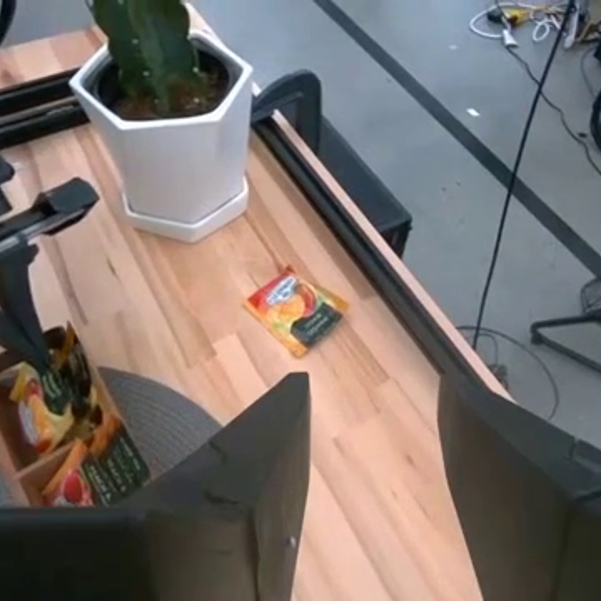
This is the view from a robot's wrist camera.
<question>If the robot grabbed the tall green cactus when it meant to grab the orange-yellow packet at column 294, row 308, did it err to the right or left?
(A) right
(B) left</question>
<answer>B</answer>
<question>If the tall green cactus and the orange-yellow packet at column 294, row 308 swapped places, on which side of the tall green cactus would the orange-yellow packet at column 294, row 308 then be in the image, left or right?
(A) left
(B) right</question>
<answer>A</answer>
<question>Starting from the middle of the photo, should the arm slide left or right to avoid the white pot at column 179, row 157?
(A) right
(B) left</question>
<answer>A</answer>
